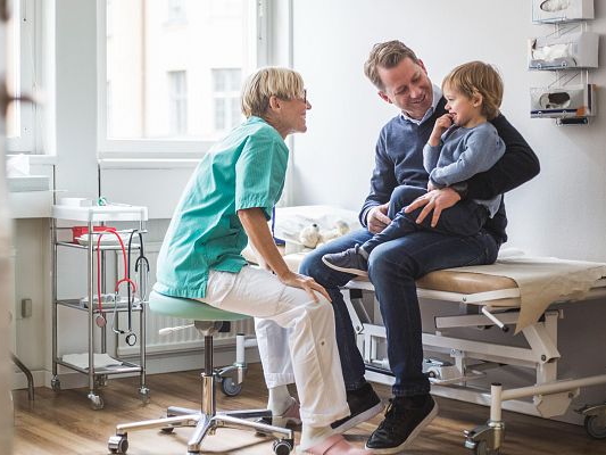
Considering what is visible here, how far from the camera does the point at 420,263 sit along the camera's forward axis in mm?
2894

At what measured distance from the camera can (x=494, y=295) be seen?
8.99 feet

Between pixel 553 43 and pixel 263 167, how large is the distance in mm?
1159

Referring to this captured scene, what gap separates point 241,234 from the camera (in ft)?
9.28

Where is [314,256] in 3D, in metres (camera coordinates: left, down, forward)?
(-0.04, 0.10, 3.18)

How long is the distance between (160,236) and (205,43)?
97cm

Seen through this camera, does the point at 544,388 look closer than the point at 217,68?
Yes

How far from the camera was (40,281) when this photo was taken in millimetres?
3828

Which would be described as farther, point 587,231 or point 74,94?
point 74,94

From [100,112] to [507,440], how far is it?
211cm

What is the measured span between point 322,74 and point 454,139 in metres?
1.46

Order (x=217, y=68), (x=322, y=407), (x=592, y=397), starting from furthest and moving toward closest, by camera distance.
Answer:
(x=217, y=68)
(x=592, y=397)
(x=322, y=407)

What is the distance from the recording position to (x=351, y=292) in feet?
11.7

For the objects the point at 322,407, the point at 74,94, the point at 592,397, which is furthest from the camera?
the point at 74,94

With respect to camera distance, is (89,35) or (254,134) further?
(89,35)

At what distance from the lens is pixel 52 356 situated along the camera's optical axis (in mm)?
3774

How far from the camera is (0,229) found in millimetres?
506

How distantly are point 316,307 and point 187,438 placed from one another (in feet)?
2.40

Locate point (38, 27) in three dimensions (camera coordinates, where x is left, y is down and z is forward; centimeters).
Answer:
(107, -81, 382)

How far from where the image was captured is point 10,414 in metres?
0.55

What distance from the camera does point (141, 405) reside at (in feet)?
11.5

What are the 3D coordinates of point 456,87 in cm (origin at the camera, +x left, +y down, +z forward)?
(-46, -42, 290)

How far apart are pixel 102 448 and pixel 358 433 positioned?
32.4 inches
